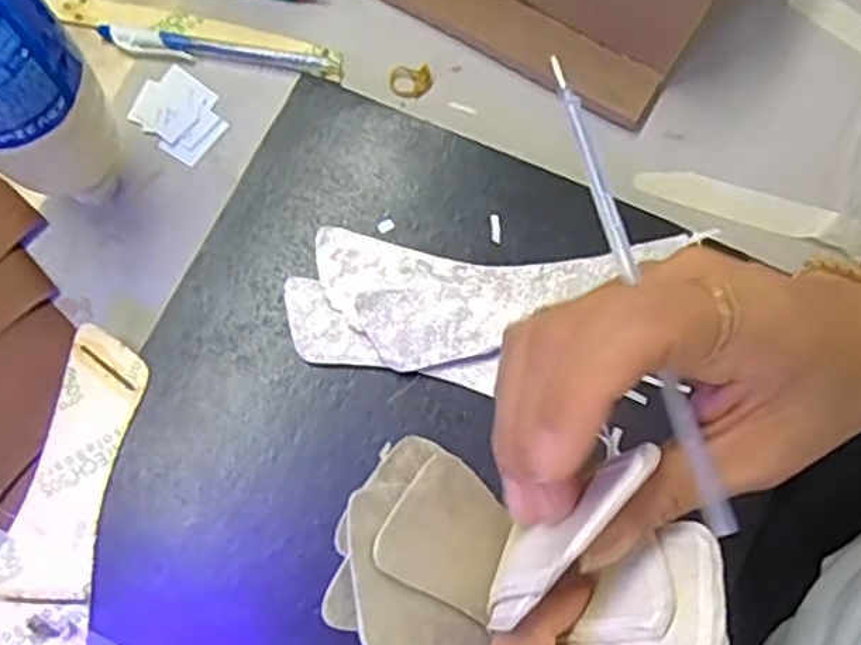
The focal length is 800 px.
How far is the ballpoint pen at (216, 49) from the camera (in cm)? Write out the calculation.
Edges: (101, 38), (337, 64)
Actual span across the view ≈ 13.3 cm
Span in pixels = sqrt((337 - 101)^2 + (64 - 38)^2) = 237 px
Depth = focal length * actual span / span in pixels = 800 * 13.3 / 237 = 44.9 cm
